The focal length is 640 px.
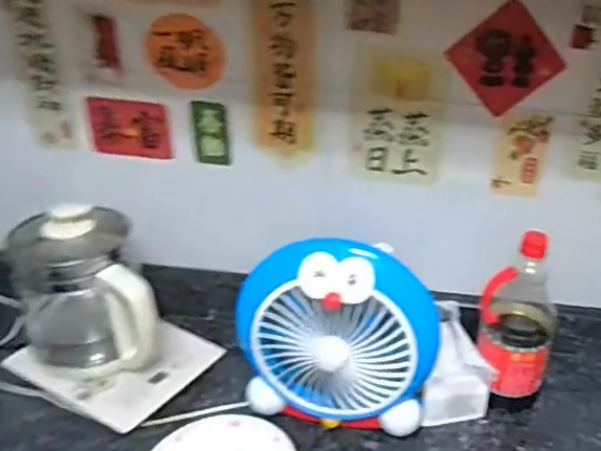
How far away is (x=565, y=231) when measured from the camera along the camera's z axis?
842 mm

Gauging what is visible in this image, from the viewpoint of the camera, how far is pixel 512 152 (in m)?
0.801

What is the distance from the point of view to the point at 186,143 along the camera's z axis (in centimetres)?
89.3

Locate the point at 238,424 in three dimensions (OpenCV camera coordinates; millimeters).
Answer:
(-70, 247, 812)

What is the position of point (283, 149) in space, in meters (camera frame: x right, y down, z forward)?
(-0.015, -0.101, 0.872)

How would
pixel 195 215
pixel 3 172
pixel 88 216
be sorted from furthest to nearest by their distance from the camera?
pixel 3 172, pixel 195 215, pixel 88 216

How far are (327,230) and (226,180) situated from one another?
158 millimetres

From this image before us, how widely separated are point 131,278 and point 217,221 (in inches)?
6.28

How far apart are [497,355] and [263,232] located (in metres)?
0.372

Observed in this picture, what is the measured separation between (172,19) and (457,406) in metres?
0.599

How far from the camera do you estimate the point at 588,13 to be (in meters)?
0.697

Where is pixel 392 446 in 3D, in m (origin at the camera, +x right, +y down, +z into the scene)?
(0.119, 0.278, 0.787)

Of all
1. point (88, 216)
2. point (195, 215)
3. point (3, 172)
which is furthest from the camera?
point (3, 172)

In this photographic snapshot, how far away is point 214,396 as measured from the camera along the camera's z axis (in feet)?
2.897

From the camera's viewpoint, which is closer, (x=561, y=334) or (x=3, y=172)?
(x=561, y=334)

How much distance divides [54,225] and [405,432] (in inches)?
19.53

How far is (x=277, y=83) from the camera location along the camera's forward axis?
0.824 m

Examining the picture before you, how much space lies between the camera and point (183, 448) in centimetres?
78.2

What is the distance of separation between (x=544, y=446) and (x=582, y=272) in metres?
0.244

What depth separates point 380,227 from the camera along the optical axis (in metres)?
0.953

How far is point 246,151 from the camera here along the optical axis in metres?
0.883

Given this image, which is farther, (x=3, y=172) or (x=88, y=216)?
(x=3, y=172)
